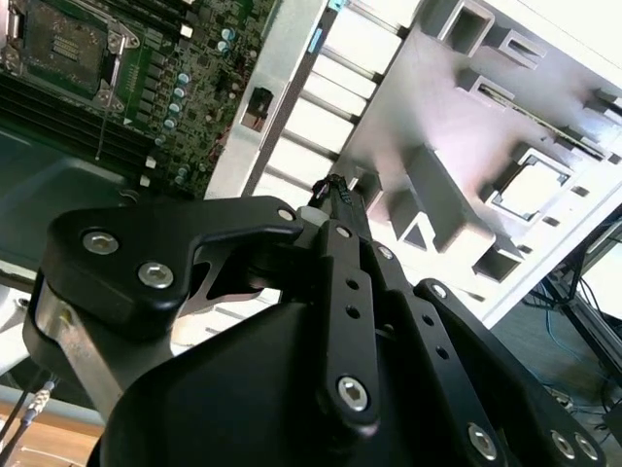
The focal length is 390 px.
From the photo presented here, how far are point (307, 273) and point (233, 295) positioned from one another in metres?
0.02

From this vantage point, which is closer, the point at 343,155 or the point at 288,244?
the point at 288,244

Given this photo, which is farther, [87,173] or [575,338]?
[575,338]

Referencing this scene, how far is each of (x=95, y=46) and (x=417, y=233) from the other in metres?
0.33

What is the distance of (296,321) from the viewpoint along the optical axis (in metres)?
0.09

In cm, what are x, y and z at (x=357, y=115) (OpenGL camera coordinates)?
(4.3, 10.3, -34.5)

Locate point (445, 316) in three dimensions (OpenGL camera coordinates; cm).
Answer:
(4.0, -2.5, -11.2)

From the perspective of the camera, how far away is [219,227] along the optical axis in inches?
3.85

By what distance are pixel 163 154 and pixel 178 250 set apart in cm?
28.6

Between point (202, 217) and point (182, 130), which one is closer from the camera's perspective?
point (202, 217)

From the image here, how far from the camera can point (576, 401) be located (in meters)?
1.93

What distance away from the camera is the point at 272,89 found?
0.17 meters

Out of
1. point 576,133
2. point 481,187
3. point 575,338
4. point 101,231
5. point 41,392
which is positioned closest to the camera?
point 101,231

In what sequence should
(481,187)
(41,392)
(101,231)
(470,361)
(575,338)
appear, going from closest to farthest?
(101,231)
(470,361)
(481,187)
(41,392)
(575,338)

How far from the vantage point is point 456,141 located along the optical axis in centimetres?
35.2

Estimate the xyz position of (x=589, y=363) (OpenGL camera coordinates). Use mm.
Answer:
(1301, -617, -1769)

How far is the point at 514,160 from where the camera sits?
0.35 metres

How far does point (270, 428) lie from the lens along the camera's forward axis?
61 mm

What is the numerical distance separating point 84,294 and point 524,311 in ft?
5.96

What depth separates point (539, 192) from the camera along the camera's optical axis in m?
0.36

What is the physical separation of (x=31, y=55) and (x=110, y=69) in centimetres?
6.0

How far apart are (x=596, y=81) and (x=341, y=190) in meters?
0.30

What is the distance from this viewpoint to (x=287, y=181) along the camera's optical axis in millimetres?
382
